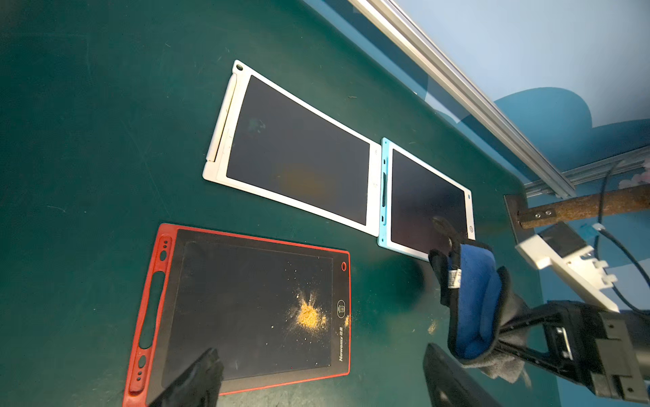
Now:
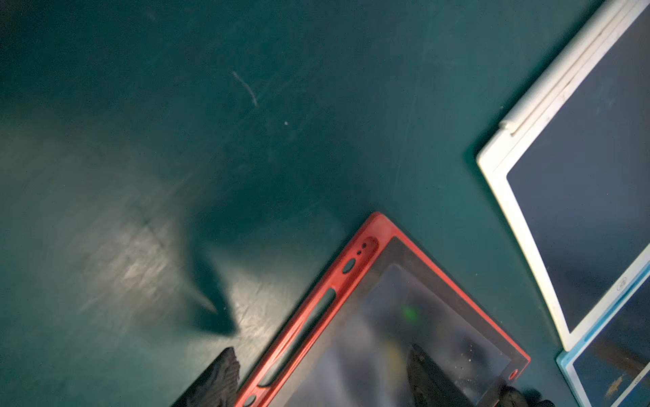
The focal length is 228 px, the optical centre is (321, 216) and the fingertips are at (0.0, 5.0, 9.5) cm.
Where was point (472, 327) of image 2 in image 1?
[278, 251]
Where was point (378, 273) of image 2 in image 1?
[182, 250]
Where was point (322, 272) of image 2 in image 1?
[147, 265]
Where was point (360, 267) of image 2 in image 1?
[168, 252]
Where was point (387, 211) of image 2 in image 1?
[168, 220]
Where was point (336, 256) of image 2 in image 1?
[151, 254]
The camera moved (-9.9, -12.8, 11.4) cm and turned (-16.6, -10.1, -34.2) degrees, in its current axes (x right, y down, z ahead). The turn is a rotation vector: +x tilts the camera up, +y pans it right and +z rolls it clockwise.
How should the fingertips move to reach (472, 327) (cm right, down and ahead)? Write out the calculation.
In image 1: (278, 251)
Lens distortion: small
Without the rotation = (278, 251) rotated by (16.6, 10.1, 34.2) degrees = (324, 170)
Disparity in y = 170 - 327 = -157 px
Pixels from centre = 170 - 216 = -46 px
Depth = (focal length × move down - pixels from centre × move ahead) / disparity = (228 × (-12.8) - (-46) × 11.4) / (-157) = (-2918.4 - (-524.4)) / (-157) = -2394 / (-157) = 15.2 cm
Right of the camera ≈ 10.1 cm
Down from the camera ≈ 7.0 cm
Offset = (right, down, depth) - fingertips = (10.1, 7.0, 15.2) - (0.0, 5.0, 9.5) = (10.1, 2.0, 5.7) cm
Would the fingertips close on that exact spot? no
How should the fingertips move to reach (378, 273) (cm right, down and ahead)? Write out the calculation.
In image 1: (182, 250)
Lens distortion: small
Without the rotation = (182, 250) rotated by (16.6, 10.1, 34.2) degrees = (249, 117)
Disparity in y = 117 - 273 = -156 px
Pixels from centre = 117 - 216 = -99 px
Depth = (focal length × move down - pixels from centre × move ahead) / disparity = (228 × (-12.8) - (-99) × 11.4) / (-156) = (-2918.4 - (-1128.6)) / (-156) = -1789.8 / (-156) = 11.5 cm
Right of the camera ≈ 2.9 cm
Down from the camera ≈ 2.7 cm
Offset = (right, down, depth) - fingertips = (2.9, 2.7, 11.5) - (0.0, 5.0, 9.5) = (2.9, -2.3, 2.0) cm
Would the fingertips close on that exact spot? no
